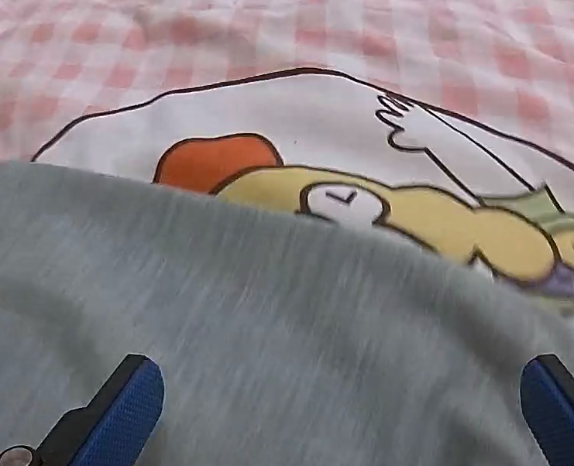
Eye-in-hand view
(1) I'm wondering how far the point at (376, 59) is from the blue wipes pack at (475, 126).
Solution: I'd need a view that shows the blue wipes pack, and this one doesn't.
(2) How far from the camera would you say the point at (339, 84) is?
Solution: 22.1 centimetres.
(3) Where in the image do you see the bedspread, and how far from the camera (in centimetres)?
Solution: (421, 17), 24.9 centimetres
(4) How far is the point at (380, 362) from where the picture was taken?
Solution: 15.7 centimetres.
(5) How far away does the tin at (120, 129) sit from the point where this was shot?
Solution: I can't tell, because I don't see any tin.
